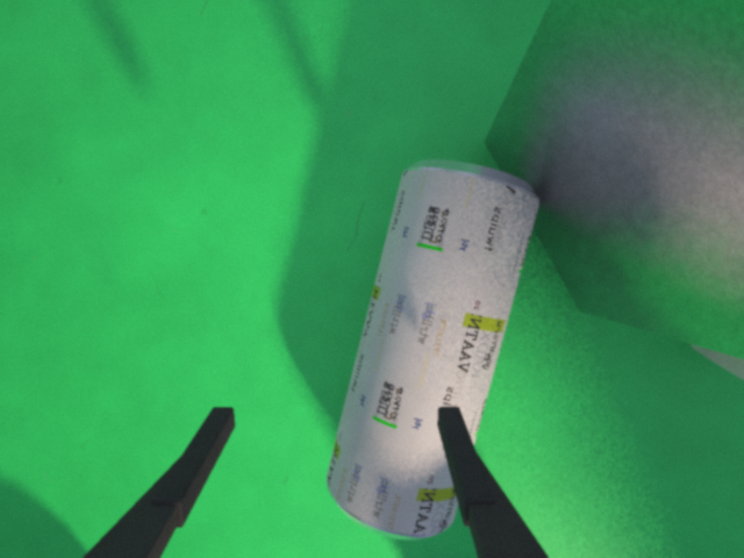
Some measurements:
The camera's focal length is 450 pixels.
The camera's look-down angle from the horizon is 83 deg.
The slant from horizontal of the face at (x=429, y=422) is 12 deg.
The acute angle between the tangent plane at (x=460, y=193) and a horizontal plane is 8 deg.
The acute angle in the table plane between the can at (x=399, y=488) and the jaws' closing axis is 76 deg.
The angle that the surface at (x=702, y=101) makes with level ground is 90 deg.
